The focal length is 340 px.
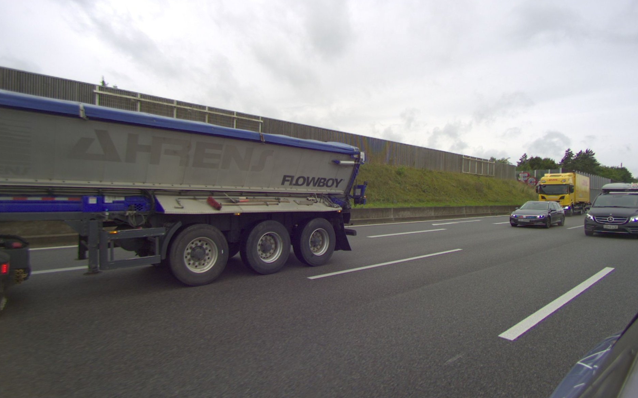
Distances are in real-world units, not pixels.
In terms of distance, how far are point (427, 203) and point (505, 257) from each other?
65.7 ft

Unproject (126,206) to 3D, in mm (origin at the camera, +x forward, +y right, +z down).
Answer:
(5506, -3148, 124)

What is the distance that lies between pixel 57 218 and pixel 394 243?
887 centimetres

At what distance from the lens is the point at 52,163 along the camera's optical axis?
4.74 meters

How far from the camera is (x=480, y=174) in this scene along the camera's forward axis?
1769 inches

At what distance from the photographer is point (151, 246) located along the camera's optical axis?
17.2 ft

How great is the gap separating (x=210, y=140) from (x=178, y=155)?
596 millimetres

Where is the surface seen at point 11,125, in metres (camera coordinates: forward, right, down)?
(4.29, -3.95, -0.90)

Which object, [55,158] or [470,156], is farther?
[470,156]

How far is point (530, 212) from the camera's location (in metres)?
18.2

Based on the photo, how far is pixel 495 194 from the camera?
41.1m

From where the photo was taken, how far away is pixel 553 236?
1355 cm

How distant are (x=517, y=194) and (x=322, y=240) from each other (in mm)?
47098

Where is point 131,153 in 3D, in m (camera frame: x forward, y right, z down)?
(5.32, -2.97, -0.70)

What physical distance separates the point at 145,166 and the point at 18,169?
5.11 ft

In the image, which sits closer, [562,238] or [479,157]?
[562,238]

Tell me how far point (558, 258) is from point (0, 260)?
10.9m

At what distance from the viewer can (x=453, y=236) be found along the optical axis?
517 inches

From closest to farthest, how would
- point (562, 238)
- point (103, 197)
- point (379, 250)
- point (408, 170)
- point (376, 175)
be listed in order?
1. point (103, 197)
2. point (379, 250)
3. point (562, 238)
4. point (376, 175)
5. point (408, 170)

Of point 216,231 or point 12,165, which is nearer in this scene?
point 12,165

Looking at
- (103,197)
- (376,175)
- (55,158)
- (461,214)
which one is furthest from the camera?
(376,175)

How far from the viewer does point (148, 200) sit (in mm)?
5721

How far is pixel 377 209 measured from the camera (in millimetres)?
20932
